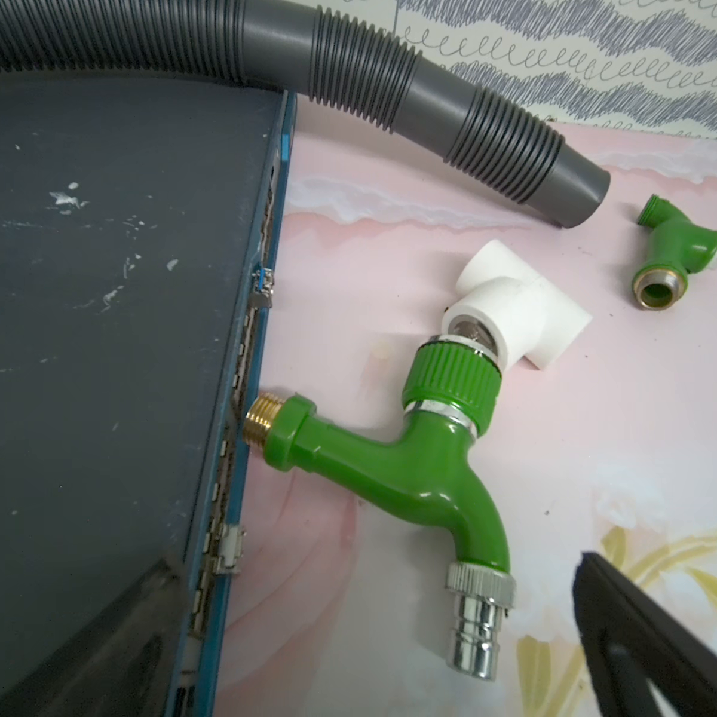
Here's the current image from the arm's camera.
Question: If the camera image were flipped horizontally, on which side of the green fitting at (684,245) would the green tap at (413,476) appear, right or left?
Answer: Right

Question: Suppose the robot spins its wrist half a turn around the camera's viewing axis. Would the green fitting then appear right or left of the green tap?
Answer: Left

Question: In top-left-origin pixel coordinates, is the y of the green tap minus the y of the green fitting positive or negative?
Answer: Positive

